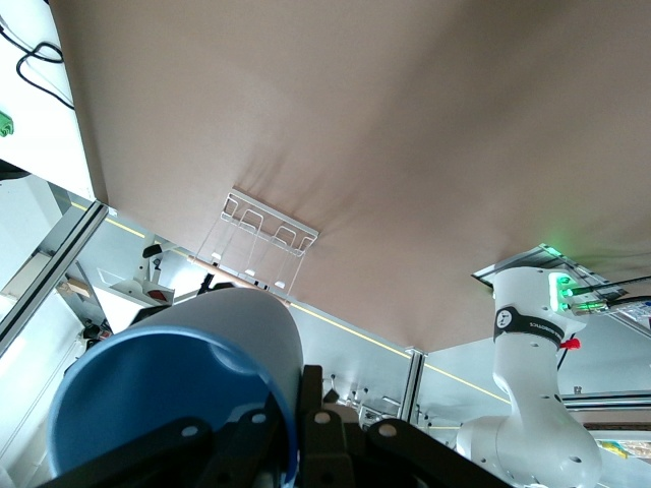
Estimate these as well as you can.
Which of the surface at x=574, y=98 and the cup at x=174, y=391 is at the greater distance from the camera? the surface at x=574, y=98
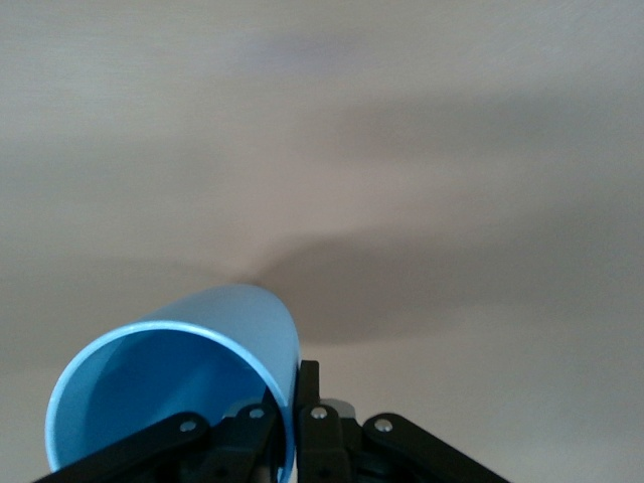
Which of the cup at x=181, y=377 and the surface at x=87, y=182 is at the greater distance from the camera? the surface at x=87, y=182
